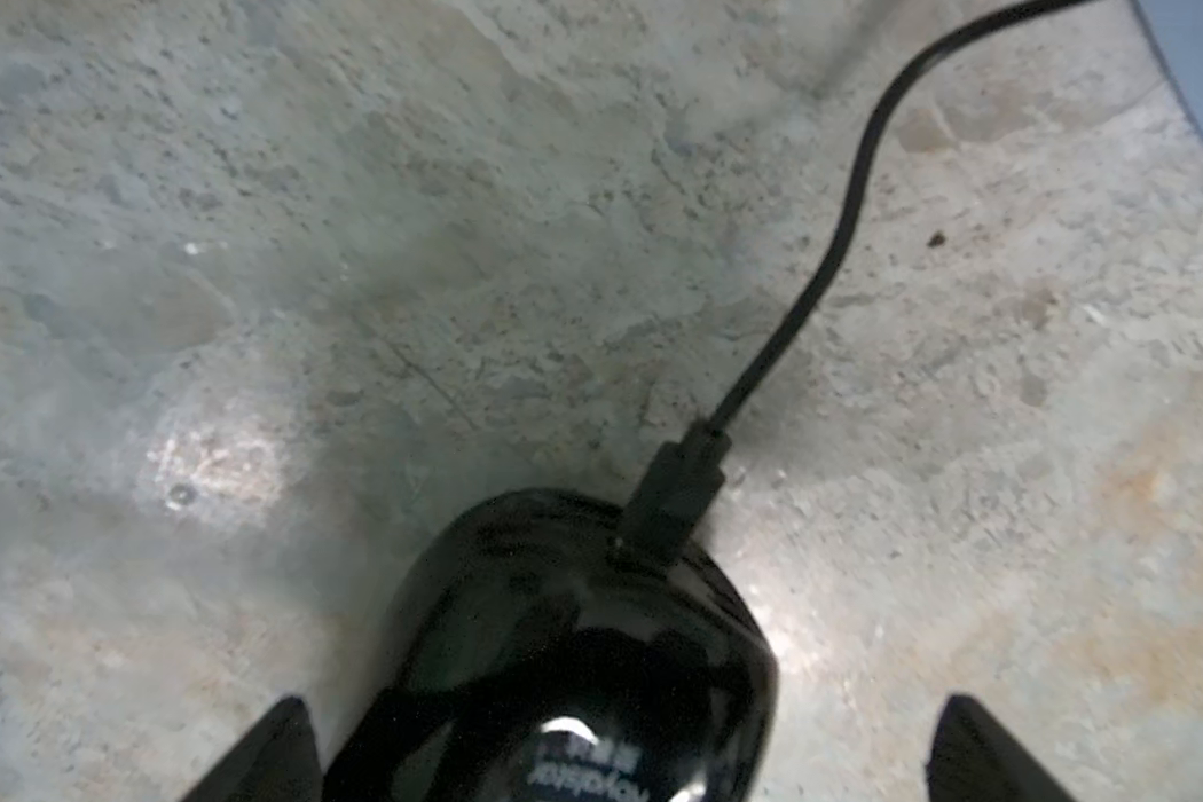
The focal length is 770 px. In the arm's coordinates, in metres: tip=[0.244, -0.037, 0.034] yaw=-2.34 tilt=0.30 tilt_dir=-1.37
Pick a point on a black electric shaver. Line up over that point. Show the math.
Black electric shaver: at (576, 731)
Going straight down, the gripper lands at: (627, 726)
Error right in the image ≈ -0.007 m
Error up in the image ≈ 0.007 m
Image right, in the arm's axes = (cos(yaw), sin(yaw)) = (cos(-2.34), sin(-2.34)) = (-0.696, -0.718)
Image up, in the arm's axes = (-sin(yaw), cos(yaw)) = (0.718, -0.696)
Move = error right * image right + error up * image up = -0.007 * (-0.696, -0.718) + 0.007 * (0.718, -0.696) = (0.010, 0.000) m
New position = tip + move = (0.244, -0.037) + (0.010, 0.000) = (0.254, -0.037) m
Length of the move = sqrt(0.010^2 + 0.000^2) = 0.010 m
Already lined up (within 0.02 m)? 0.010 < 0.02, so yes
